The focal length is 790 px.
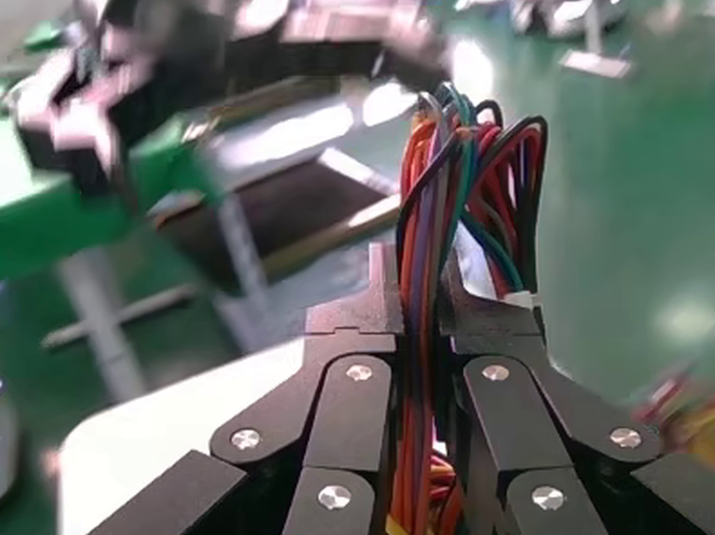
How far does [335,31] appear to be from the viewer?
0.939 feet

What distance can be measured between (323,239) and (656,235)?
3.453 ft

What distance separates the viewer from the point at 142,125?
298 mm

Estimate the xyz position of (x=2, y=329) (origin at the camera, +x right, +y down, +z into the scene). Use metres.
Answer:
(-1.244, 0.219, 2.768)

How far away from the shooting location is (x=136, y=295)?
8.970 ft

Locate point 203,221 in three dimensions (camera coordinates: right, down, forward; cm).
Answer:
(-36.5, -11.0, 187.7)

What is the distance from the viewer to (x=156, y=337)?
246.0 cm

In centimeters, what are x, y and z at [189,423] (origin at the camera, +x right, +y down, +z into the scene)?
(-21.5, 20.0, 101.3)

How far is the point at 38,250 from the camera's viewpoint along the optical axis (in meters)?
1.292

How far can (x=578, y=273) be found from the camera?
2150 millimetres

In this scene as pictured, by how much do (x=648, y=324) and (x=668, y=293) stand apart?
0.448 feet

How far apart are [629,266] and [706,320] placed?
0.302 m

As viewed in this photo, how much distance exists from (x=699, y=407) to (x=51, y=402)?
220.4 cm

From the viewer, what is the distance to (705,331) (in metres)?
1.832

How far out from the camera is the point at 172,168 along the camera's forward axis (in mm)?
1280

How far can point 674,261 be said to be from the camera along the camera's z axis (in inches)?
82.44
